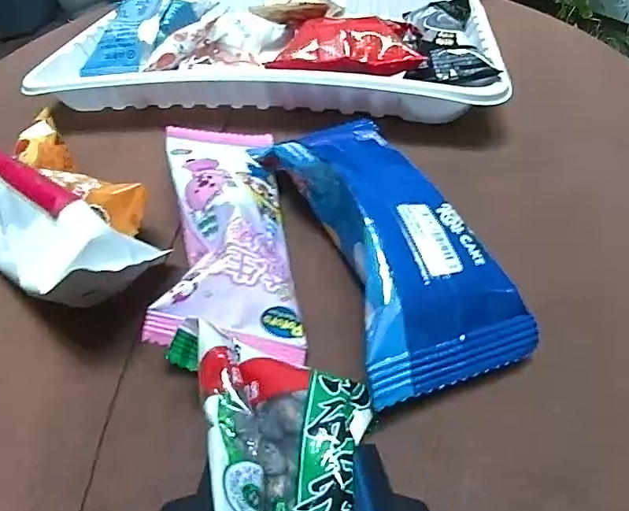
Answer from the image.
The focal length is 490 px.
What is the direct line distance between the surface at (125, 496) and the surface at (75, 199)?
The distance from the surface at (125, 496) to the surface at (75, 199) is 3.8 inches.
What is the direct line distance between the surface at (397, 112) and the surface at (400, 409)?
The distance from the surface at (397, 112) to the surface at (400, 409) is 6.1 inches.
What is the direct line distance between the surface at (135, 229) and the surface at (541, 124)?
The distance from the surface at (135, 229) to the surface at (541, 124) is 8.6 inches.
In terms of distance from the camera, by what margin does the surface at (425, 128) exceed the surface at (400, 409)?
From the camera, the surface at (425, 128) is more distant than the surface at (400, 409) by 4.0 inches.
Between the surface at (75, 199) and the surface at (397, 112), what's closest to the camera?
When the surface at (75, 199) and the surface at (397, 112) are compared by distance to the camera, the closer is the surface at (75, 199).
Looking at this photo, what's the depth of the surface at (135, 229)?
The distance from the camera to the surface at (135, 229) is 6.8 inches.
